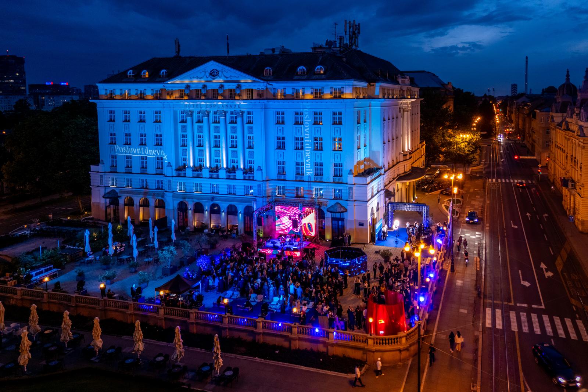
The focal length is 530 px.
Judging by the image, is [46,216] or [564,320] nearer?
[564,320]

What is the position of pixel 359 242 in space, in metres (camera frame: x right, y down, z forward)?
(7.04, 4.97, 56.91)

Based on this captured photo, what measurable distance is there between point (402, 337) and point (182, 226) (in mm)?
38952

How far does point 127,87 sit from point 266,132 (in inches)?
780

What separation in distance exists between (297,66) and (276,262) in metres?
25.3

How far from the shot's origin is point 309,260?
4744 cm

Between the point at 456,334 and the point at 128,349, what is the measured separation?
67.2 ft

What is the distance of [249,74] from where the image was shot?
2323 inches

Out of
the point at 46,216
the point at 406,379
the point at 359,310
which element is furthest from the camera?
the point at 46,216

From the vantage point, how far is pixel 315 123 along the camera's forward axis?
5800cm

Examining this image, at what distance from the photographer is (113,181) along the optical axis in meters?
68.1

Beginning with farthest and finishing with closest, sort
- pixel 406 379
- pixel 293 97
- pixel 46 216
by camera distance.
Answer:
pixel 46 216 → pixel 293 97 → pixel 406 379

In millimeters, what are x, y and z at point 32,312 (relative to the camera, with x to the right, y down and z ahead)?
(-16447, 7351, 33344)

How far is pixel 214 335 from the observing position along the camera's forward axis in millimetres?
32844

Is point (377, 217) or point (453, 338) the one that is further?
point (377, 217)

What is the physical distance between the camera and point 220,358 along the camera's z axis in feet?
94.9

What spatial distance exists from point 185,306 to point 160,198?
30.2 m

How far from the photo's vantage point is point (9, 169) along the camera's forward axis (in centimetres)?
7562

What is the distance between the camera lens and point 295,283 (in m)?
40.3

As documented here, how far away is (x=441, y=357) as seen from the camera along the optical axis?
1228 inches

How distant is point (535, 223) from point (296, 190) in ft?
99.2

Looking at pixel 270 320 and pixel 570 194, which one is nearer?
pixel 270 320

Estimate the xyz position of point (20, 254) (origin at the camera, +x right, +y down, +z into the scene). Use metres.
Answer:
(-28.17, 5.97, 54.50)
